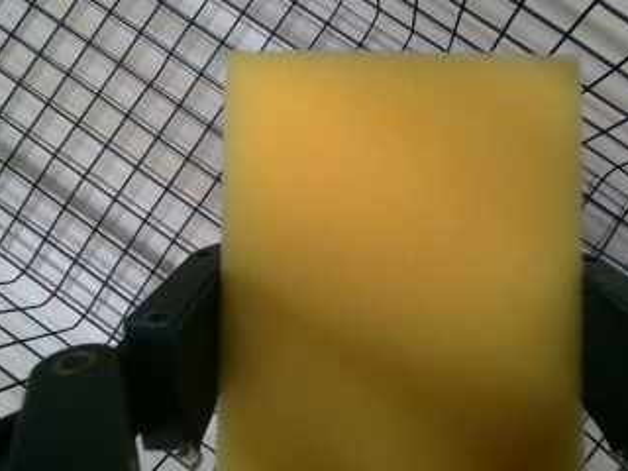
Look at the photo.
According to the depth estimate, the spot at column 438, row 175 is 3.0 in from the camera.
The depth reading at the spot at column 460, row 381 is 3.0 in.
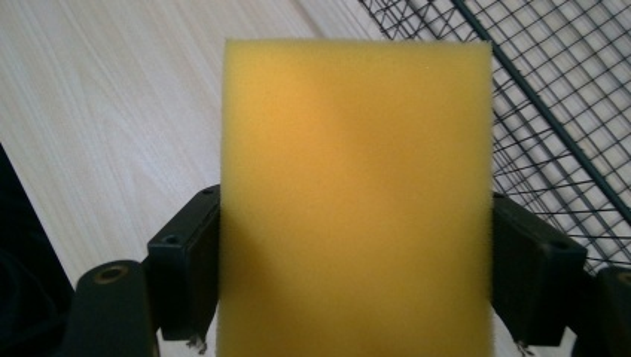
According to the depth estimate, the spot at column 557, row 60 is 8.2 in from the camera.
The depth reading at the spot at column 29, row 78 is 8.8 in.
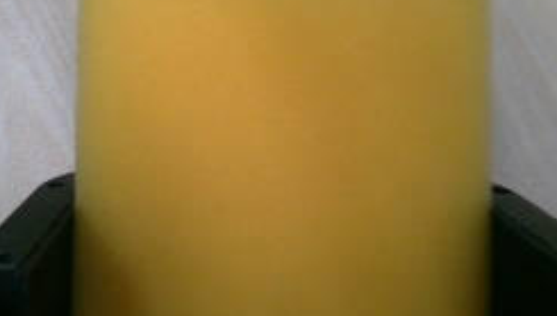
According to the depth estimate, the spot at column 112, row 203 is 3.0 in from the camera.
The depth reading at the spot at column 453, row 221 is 3.2 in.
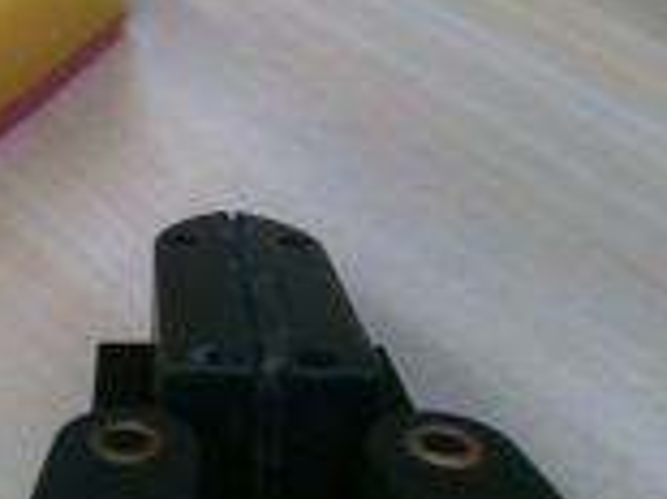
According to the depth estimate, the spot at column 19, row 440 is 4.7 in from the camera.
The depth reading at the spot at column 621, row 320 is 5.4 in.
